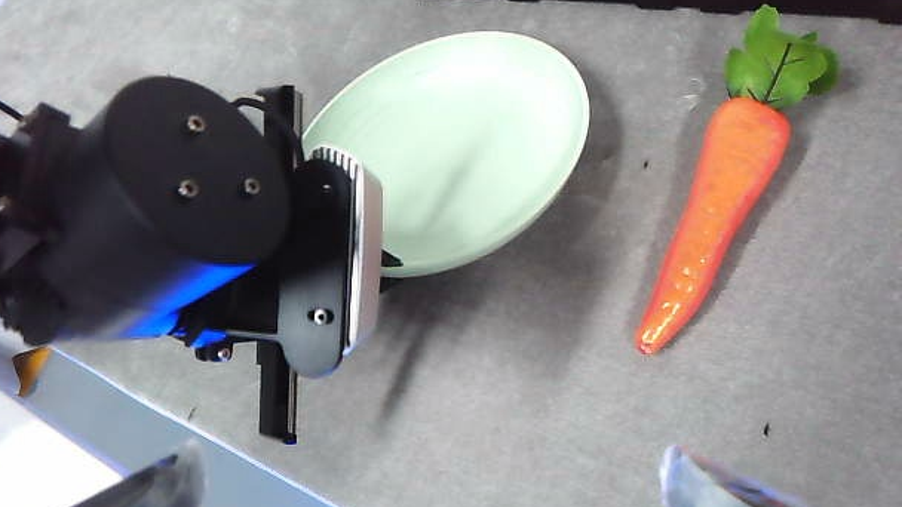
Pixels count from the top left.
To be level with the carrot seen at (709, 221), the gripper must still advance 216 millimetres.
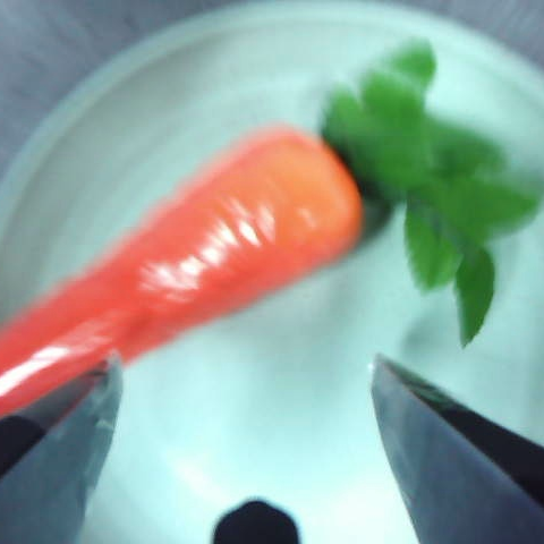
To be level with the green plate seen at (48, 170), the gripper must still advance 78 millimetres.
